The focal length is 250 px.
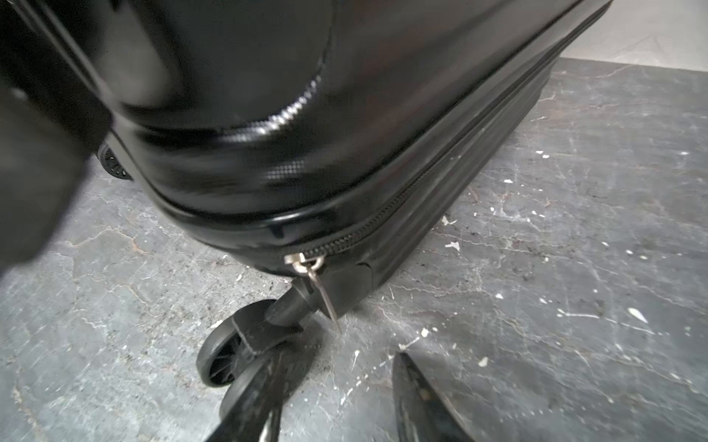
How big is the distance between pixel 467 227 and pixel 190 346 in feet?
0.778

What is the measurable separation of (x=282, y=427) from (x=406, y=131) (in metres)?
0.169

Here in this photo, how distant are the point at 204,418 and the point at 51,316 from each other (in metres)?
0.189

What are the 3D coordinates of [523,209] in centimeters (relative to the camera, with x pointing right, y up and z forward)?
(15.6, 0.9, 21.3)

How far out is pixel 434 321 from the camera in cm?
17.2

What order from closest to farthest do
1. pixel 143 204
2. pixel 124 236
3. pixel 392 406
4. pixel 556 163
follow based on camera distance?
pixel 392 406
pixel 556 163
pixel 124 236
pixel 143 204

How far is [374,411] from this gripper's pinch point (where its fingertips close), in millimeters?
78

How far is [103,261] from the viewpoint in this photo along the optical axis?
0.252m

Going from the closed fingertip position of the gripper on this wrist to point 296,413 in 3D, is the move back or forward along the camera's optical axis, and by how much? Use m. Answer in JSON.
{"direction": "forward", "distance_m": 0.057}

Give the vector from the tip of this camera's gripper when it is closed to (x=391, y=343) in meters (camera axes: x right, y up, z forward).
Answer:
(0.033, -0.026, 0.072)

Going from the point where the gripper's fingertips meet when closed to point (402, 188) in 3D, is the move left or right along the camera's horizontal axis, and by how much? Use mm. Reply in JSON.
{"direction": "right", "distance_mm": 24}

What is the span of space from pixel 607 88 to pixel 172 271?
51.4 cm

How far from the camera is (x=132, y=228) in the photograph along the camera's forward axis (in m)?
0.274

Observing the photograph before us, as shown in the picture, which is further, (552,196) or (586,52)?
(586,52)

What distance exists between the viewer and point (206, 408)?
161 millimetres

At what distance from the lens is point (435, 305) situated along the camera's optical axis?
0.583 ft

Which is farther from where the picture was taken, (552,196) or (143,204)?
(143,204)

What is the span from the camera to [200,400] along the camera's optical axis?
16.4cm

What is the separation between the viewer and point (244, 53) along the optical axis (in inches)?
2.08

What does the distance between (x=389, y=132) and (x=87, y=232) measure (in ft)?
1.204

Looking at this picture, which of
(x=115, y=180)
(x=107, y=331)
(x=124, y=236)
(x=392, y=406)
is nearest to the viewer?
(x=392, y=406)

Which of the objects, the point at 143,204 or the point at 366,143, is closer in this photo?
the point at 366,143

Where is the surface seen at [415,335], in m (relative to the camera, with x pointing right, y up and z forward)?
(0.050, -0.073, 0.168)

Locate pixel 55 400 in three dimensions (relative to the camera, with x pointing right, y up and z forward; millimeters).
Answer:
(-207, -121, 179)

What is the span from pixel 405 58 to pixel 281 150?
0.043 meters

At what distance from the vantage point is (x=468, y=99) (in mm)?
105

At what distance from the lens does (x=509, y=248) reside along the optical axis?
0.195m
